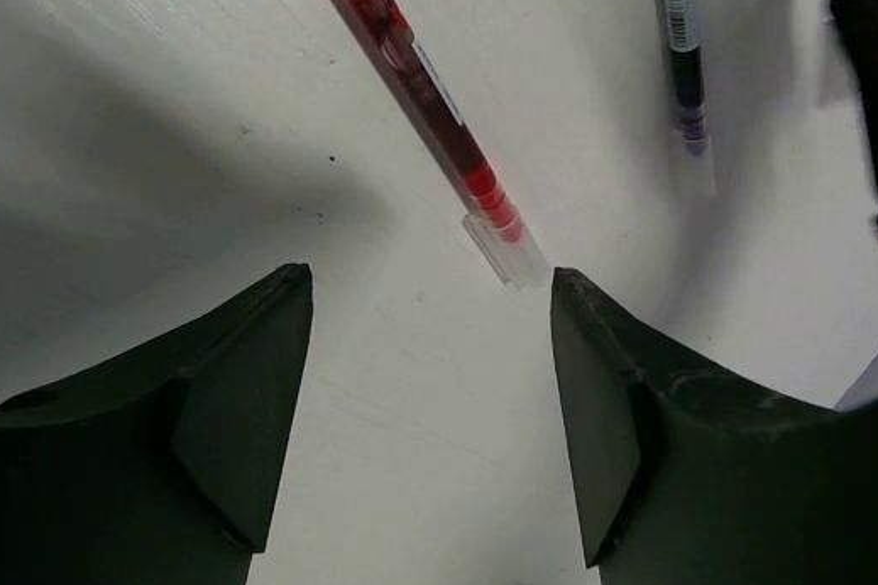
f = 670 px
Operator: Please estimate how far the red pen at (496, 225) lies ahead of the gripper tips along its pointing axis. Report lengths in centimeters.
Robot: Along the tool axis, the red pen at (496, 225) sits beyond the tool tip by 4.5 centimeters.
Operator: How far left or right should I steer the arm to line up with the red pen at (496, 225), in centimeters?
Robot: Lining my fingers up with the red pen at (496, 225) takes a sideways move of 1.9 centimeters right.
